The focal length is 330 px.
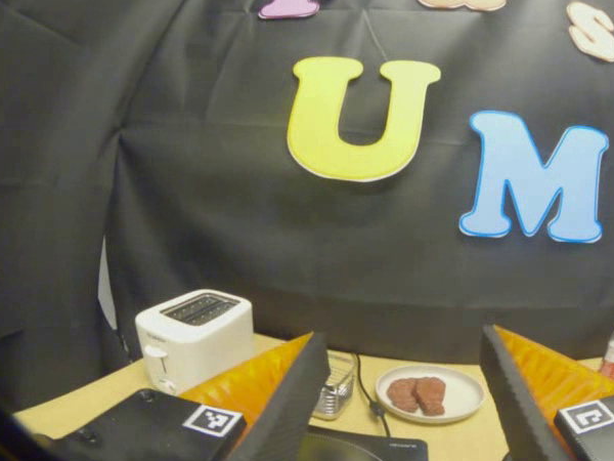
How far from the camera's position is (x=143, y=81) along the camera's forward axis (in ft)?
2.729

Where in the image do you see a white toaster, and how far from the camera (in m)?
(192,326), 0.472 m

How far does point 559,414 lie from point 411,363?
2.290 ft

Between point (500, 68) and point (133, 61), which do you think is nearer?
point (500, 68)

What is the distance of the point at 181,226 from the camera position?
79.9cm

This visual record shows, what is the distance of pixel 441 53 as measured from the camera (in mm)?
635

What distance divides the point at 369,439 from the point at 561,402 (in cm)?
38.3

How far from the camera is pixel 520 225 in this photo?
0.589 m

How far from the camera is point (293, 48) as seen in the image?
737mm

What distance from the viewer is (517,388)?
0.267 ft

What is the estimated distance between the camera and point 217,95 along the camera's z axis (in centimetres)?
77.7

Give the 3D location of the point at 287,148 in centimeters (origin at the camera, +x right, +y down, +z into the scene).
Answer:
(-5.1, -20.8, 72.4)

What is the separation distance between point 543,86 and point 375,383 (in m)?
0.872

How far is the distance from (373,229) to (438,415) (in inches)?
17.50

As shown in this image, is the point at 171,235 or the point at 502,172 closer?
the point at 502,172

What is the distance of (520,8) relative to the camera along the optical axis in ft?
1.880

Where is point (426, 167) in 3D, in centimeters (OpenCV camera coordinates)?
(24.9, -15.0, 64.5)
